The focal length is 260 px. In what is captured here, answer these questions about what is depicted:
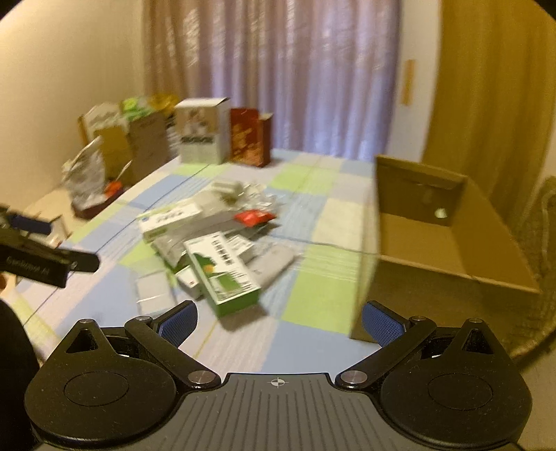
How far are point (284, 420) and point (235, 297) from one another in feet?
0.80

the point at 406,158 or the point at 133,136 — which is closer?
the point at 406,158

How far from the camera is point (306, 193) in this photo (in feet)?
1.88

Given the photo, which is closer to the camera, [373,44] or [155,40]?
[373,44]

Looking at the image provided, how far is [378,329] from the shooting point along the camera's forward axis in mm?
108

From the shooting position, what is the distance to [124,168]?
110.3cm

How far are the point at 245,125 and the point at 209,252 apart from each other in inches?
16.97

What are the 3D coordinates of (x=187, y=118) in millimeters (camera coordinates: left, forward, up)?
(241, 620, 332)

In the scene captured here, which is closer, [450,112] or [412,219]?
[412,219]

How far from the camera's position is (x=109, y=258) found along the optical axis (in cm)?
38.7

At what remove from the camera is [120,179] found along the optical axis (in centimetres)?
114.4

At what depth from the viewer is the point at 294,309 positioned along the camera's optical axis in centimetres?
32.6

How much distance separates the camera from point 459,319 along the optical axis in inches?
8.56

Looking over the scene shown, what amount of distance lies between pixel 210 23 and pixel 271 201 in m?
1.54

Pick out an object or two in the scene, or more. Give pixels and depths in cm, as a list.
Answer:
- green medicine box [224,278]: 29.8 cm
- open cardboard box [448,250]: 42.3 cm

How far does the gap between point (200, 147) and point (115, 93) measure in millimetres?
1496

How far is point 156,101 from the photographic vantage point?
1.42 meters

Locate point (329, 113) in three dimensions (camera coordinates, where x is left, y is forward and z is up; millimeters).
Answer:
(-320, 1433, 773)
